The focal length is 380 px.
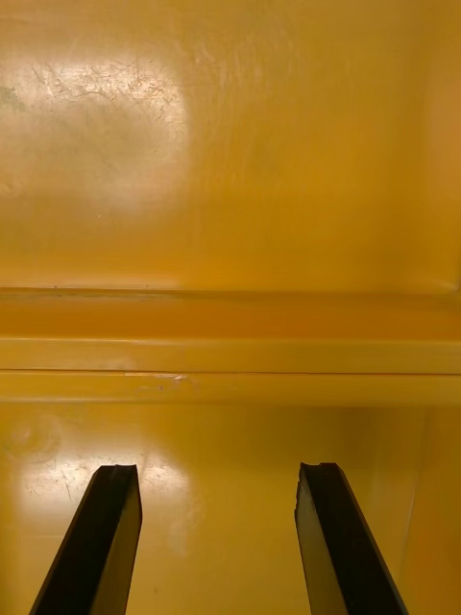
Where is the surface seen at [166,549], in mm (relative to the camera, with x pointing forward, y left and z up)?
(259, 38, -174)

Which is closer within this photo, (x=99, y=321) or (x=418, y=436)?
(x=99, y=321)

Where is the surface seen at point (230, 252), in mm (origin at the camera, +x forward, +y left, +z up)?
(211, -5, 26)

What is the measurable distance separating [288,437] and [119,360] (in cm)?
13.5

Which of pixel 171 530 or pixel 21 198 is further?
pixel 171 530

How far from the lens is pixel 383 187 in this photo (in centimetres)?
20.4

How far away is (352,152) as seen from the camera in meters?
0.199

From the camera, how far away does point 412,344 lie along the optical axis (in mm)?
157

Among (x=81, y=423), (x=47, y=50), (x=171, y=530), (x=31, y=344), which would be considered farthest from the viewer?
(x=171, y=530)

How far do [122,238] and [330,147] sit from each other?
12.2cm

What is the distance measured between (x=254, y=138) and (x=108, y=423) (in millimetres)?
188

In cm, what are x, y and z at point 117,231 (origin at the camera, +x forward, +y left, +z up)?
(20.7, 5.7, 3.7)

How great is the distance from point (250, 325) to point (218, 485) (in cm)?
13.6

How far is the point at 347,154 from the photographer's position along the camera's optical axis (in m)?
0.200

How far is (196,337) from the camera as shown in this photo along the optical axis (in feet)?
0.512

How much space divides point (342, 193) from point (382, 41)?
75 mm

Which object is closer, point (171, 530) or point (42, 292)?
point (42, 292)

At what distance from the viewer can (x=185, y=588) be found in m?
0.268

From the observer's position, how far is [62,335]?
6.08 inches

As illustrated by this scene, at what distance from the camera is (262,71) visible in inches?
7.44

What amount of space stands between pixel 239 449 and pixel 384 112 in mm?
212

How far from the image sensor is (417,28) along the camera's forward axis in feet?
0.609

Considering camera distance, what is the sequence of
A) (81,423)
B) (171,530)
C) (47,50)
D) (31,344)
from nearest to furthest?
1. (31,344)
2. (47,50)
3. (81,423)
4. (171,530)
